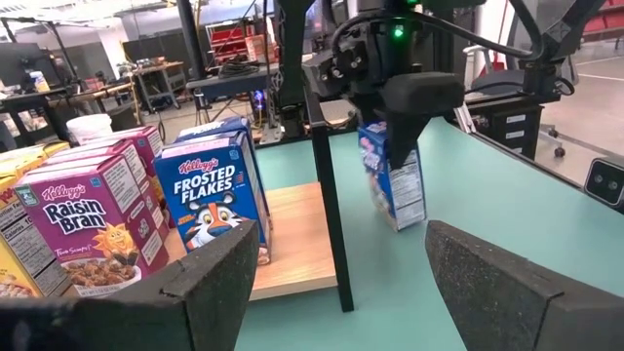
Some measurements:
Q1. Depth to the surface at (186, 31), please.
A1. Looks like 114cm.

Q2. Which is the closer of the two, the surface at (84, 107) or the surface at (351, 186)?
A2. The nearer one is the surface at (351, 186).

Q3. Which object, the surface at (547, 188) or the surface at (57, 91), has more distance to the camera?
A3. That's the surface at (57, 91).

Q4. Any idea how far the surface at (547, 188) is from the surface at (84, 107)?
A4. About 450cm, straight-line.

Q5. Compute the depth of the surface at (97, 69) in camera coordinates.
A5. 383cm or so.

